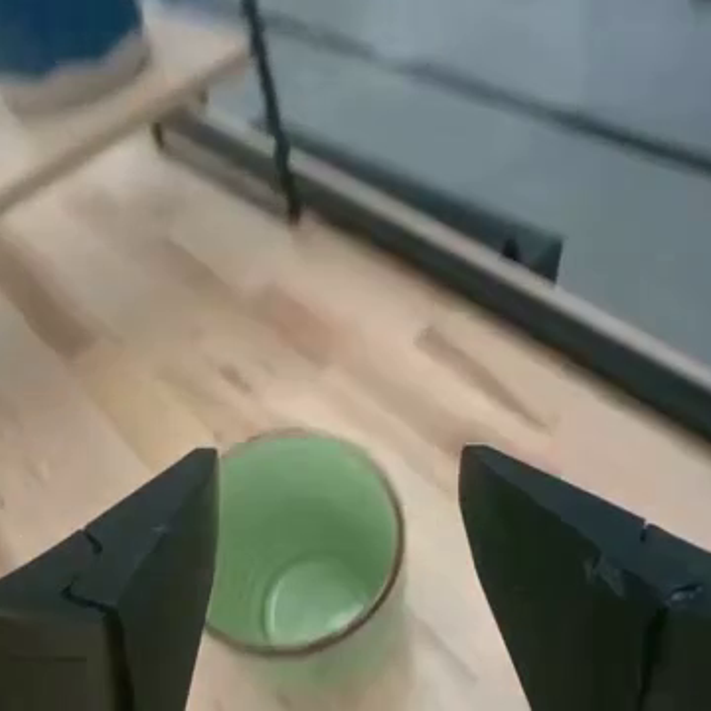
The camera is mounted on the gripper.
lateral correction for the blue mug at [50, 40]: left
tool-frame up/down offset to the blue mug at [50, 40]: up: 0.098 metres
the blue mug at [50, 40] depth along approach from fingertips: 0.310 metres
